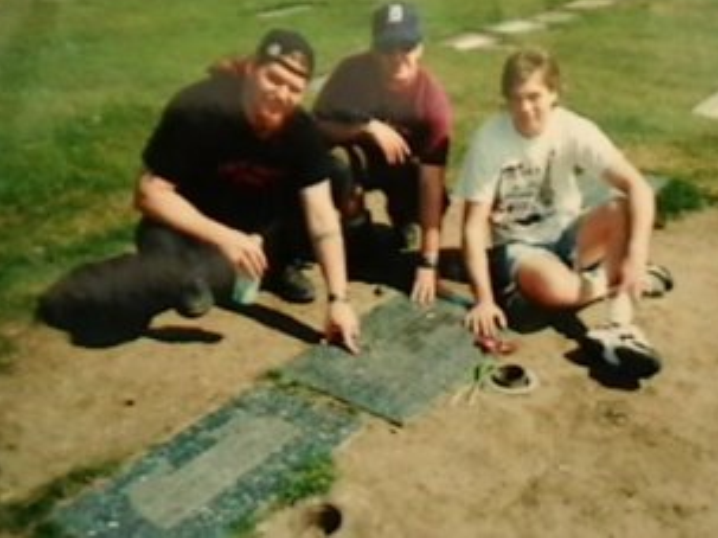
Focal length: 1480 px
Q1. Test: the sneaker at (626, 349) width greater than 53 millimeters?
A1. yes

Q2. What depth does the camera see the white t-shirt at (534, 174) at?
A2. approximately 454.1 centimeters

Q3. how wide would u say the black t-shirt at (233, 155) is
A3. approximately 52.0 centimeters

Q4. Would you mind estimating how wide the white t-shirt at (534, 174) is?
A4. approximately 48.2 centimeters

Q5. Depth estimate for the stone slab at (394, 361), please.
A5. approximately 445.7 centimeters

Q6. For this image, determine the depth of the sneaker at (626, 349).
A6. approximately 442.8 centimeters

